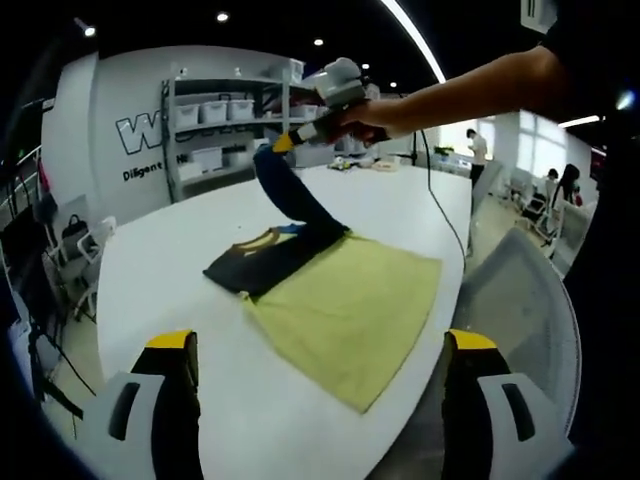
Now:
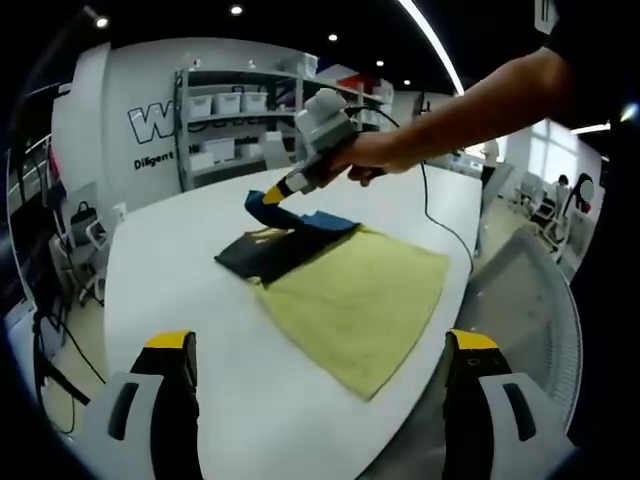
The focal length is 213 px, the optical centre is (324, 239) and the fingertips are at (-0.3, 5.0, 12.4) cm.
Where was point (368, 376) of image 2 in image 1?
[362, 388]
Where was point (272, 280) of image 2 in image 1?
[261, 294]
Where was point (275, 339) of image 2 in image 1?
[266, 355]
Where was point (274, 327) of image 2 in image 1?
[265, 343]
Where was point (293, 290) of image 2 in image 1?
[283, 303]
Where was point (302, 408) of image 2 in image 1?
[297, 423]
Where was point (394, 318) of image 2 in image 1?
[387, 327]
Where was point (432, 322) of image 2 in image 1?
[426, 328]
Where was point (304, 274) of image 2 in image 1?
[294, 286]
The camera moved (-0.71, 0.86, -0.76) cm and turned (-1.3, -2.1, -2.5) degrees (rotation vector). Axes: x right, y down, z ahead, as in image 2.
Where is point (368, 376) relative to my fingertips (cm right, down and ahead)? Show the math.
Same point in image 1: (362, 388)
Lens distortion: too large to triangulate
Depth by eye ~ 21.0 cm
Right of the camera ~ 5.2 cm
Down from the camera ~ 16.2 cm
From the fingertips = (right, down, depth) - fingertips = (5.2, 16.2, 21.0) - (-0.3, 5.0, 12.4) = (5.5, 11.2, 8.6) cm
Would the fingertips close on that exact spot? no
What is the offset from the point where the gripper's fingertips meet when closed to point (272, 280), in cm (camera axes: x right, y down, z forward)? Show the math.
Same point in image 1: (261, 294)
Lens distortion: small
Corrected for the turn = (261, 294) rotated by (1.3, 2.1, 2.5) degrees = (268, 286)
Disparity in y = 286 - 280 = 6 px, too small to triangulate
Depth by eye ~ 36.3 cm
Right of the camera ~ -9.1 cm
Down from the camera ~ 7.2 cm
From the fingertips = (right, down, depth) - fingertips = (-9.1, 7.2, 36.3) - (-0.3, 5.0, 12.4) = (-8.8, 2.2, 23.9) cm
Would the fingertips close on that exact spot? no
